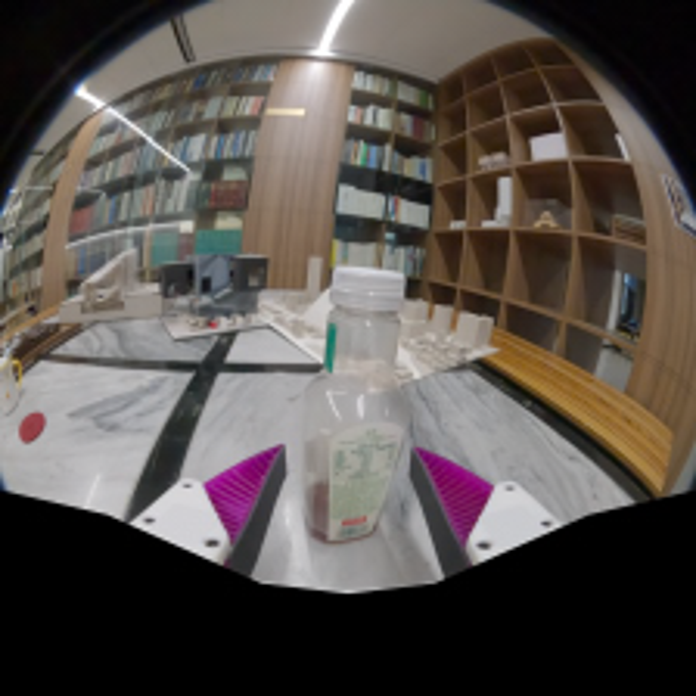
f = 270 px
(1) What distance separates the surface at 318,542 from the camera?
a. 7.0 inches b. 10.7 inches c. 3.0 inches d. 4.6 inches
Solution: a.
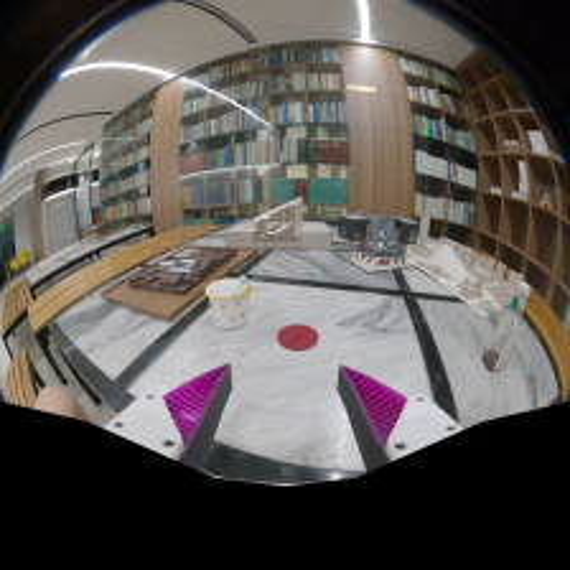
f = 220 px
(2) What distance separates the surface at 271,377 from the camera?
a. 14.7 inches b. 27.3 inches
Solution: a.
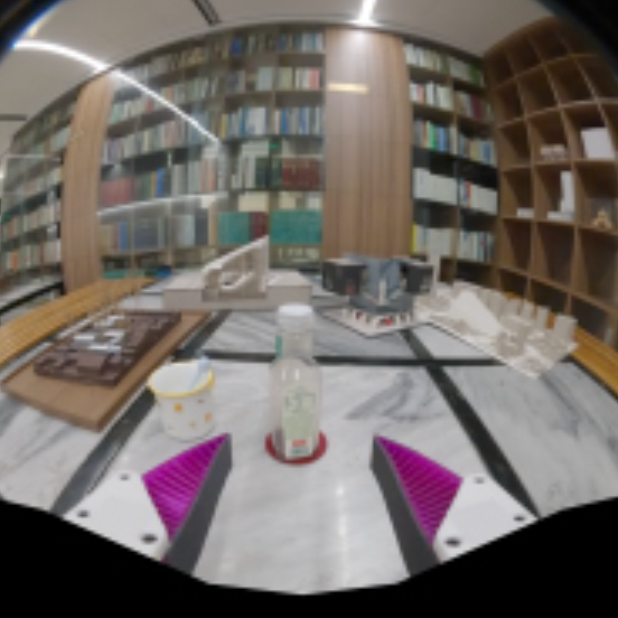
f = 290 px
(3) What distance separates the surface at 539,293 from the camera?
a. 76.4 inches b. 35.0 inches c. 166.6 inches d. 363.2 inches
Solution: a.
